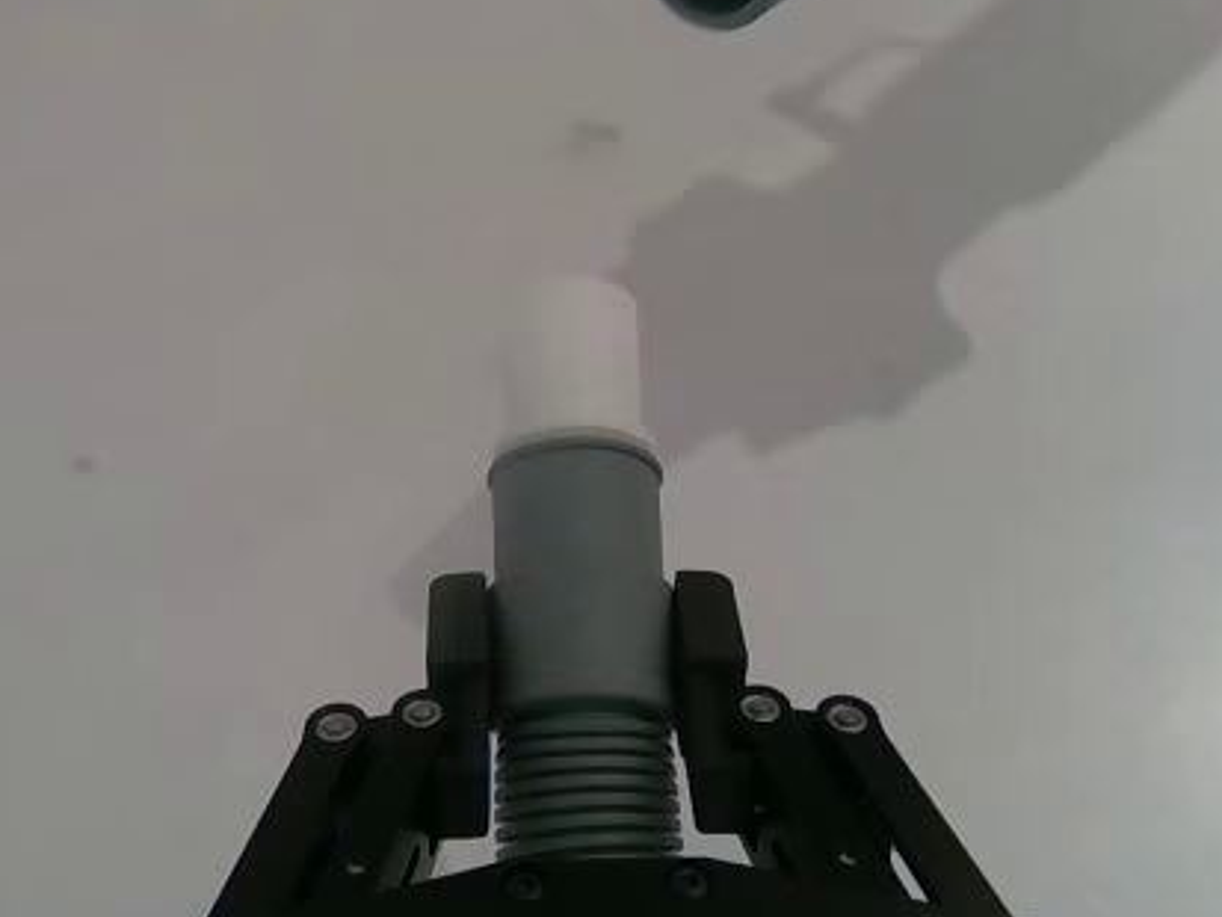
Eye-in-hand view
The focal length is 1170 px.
Prompt: In the real world, how wide is the white spigot in m? Number only.
Response: 0.020

